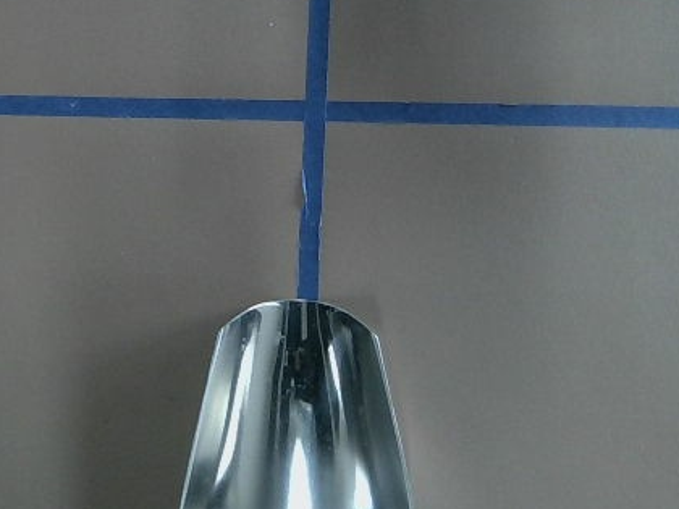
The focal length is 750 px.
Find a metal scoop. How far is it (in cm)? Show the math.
Pixel: (295, 495)
Edges: (193, 448), (400, 448)
Span in pixels = 400 - 193 = 207 px
Actual span: about 9.0 cm
Distance from the camera = focal length * actual span / span in pixels = 750 * 9.0 / 207 = 32.6 cm
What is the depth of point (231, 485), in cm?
31.9
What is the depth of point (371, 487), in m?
0.32
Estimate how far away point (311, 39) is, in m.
0.36
